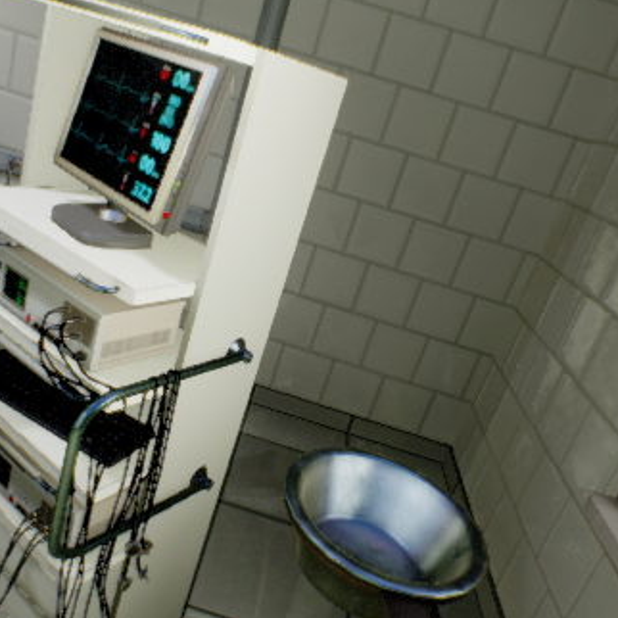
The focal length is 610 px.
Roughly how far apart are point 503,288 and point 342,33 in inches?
51.0

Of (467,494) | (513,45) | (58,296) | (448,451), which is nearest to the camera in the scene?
(58,296)

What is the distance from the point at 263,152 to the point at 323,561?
0.71 m

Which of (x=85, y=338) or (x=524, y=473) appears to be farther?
(x=524, y=473)

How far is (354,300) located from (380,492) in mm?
1578

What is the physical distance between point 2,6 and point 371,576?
2679 mm

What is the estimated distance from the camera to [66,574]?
1.22m

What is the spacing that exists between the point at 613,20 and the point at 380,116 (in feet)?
3.07

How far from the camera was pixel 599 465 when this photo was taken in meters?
1.81

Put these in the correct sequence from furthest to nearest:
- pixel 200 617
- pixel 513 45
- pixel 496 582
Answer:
pixel 513 45 > pixel 496 582 > pixel 200 617

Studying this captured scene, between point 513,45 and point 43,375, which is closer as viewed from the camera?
point 43,375

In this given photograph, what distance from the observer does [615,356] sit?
1.90m

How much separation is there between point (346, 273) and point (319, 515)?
5.38 ft

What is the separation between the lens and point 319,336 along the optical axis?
2910 mm

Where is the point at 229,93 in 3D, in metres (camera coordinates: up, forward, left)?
(0.37, 1.05, 0.14)

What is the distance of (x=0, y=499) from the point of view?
52.8 inches

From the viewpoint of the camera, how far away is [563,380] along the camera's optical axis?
2.17m

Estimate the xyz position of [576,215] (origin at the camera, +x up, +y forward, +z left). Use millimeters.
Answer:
(366, 2467, -1037)

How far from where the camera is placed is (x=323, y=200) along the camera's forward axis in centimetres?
270

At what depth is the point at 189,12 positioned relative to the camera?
2481mm

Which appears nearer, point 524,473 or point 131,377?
point 131,377

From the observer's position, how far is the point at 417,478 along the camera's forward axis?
1.31 m

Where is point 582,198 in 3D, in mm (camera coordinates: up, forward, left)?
(433, 2465, -1059)
